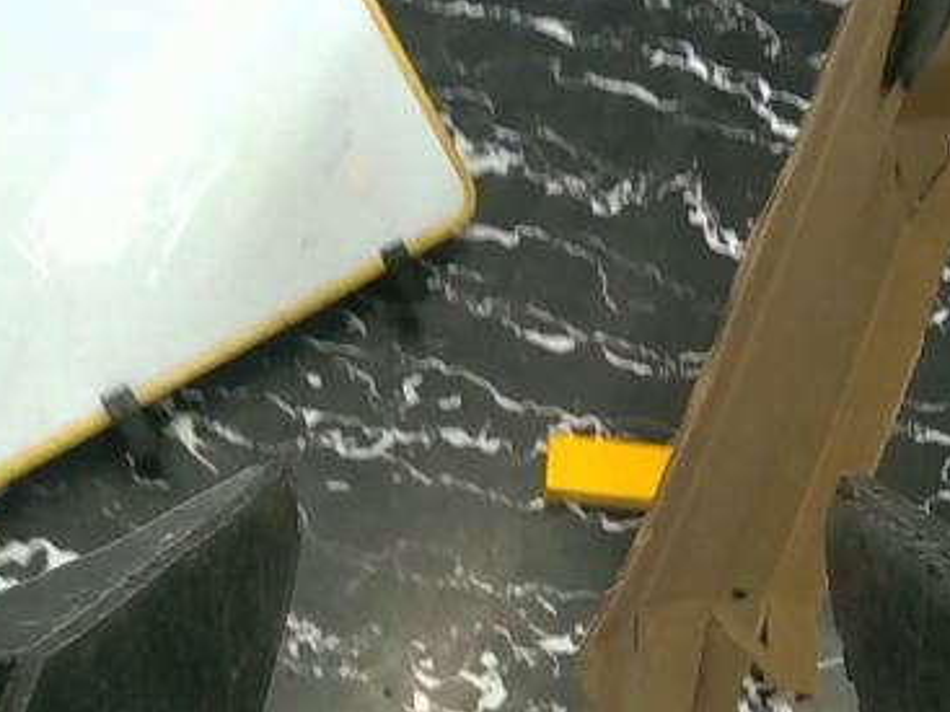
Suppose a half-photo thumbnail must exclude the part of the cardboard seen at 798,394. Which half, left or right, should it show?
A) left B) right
A) left
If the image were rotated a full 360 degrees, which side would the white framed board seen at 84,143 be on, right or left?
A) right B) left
B) left
